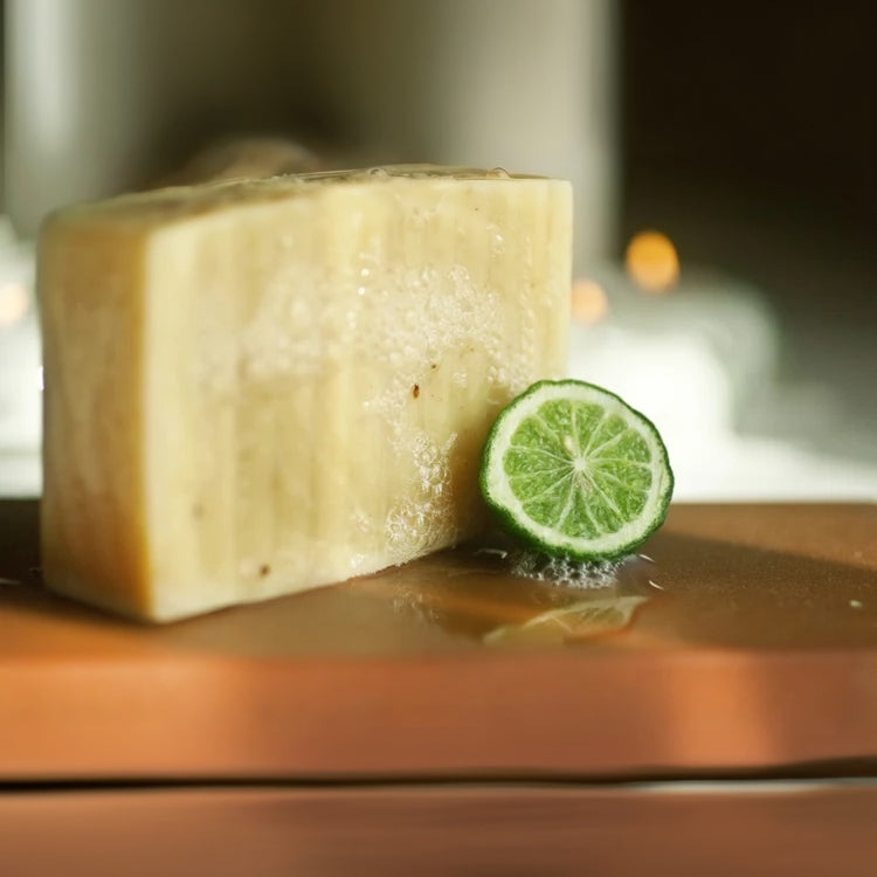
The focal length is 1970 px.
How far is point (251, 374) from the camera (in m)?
0.306
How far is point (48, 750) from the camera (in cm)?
28.1
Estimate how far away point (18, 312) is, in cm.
42.1
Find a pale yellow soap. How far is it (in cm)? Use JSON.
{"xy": [287, 377], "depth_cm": 31.1}
